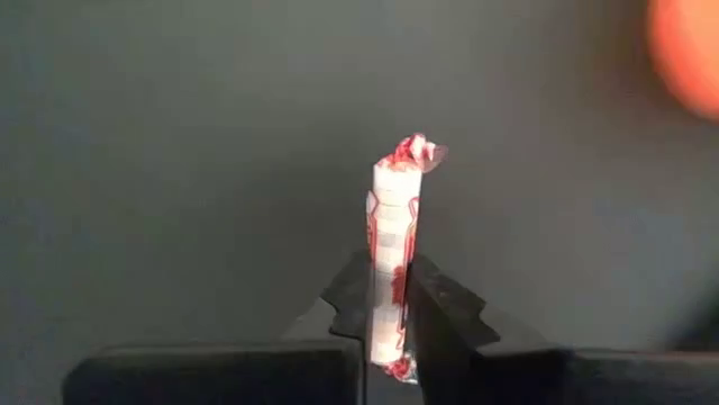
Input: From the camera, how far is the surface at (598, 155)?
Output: Estimated at 163mm.
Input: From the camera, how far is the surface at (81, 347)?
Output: Estimated at 171mm.
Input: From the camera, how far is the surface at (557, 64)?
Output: Estimated at 155mm.
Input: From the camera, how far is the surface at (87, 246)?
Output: Estimated at 162mm.
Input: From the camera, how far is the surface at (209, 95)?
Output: Estimated at 152mm.
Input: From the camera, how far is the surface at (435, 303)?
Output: Estimated at 74mm.
